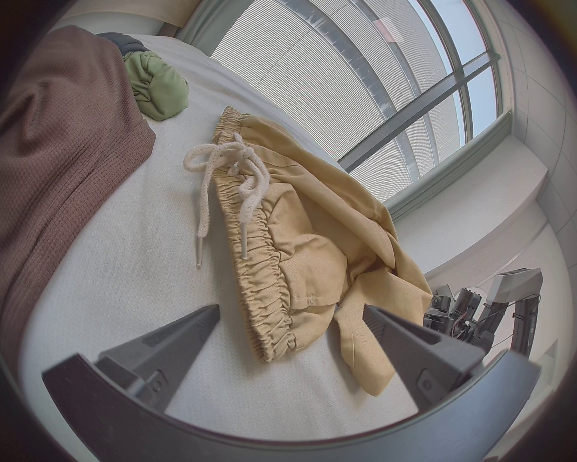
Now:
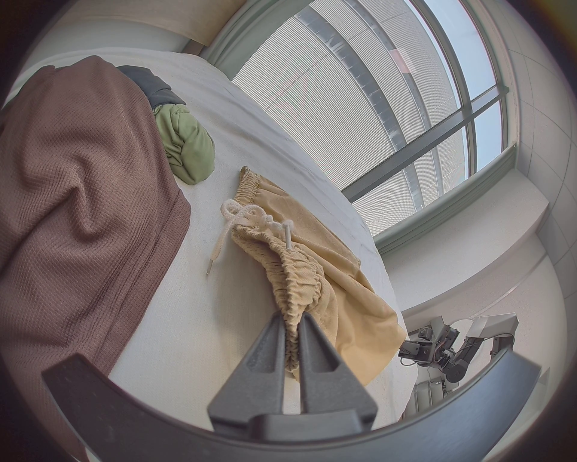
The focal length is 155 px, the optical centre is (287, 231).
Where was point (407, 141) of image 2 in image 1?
[397, 110]
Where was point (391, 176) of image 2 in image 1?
[383, 145]
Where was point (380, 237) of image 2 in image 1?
hidden
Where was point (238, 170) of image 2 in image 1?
[217, 114]
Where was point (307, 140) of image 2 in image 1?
[295, 113]
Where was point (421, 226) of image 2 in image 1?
[418, 197]
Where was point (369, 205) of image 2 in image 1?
[364, 176]
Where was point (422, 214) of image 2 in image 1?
[419, 184]
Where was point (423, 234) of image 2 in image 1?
[420, 205]
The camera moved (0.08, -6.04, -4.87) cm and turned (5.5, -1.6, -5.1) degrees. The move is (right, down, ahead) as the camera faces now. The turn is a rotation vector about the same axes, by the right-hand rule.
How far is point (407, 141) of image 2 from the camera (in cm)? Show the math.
In image 1: (397, 110)
Lens distortion: too large to triangulate
Depth: about 103.9 cm
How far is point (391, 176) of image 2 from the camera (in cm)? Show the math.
In image 1: (383, 145)
Lens distortion: too large to triangulate
Depth: about 116.4 cm
